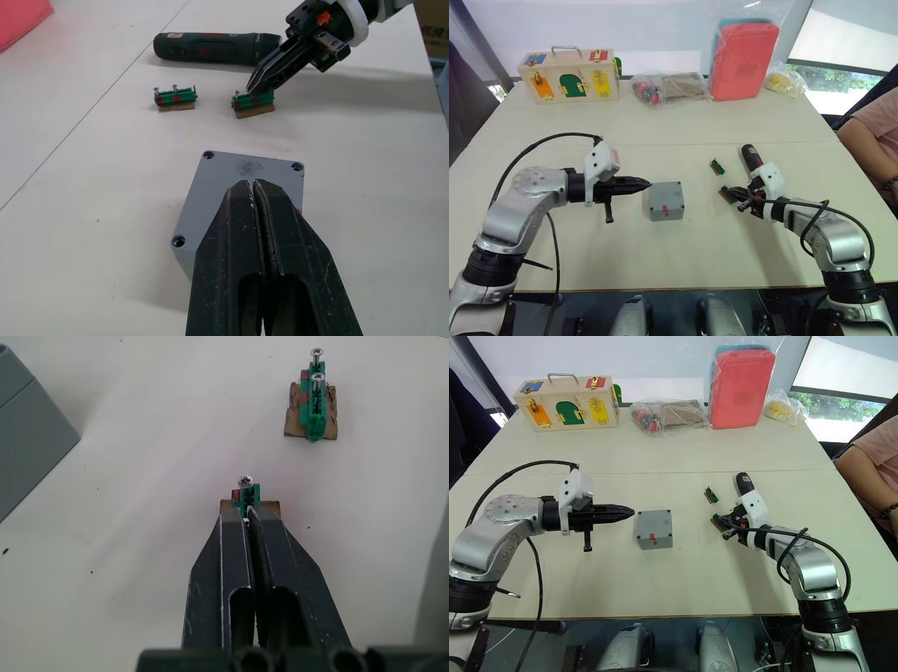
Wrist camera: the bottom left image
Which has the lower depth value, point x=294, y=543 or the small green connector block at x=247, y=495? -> point x=294, y=543
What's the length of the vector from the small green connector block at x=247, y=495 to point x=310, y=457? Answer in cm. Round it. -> 5
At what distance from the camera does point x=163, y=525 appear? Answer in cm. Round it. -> 13
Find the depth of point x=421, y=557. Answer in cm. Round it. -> 11
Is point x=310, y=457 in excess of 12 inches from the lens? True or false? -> false
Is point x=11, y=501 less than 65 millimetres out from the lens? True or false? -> false
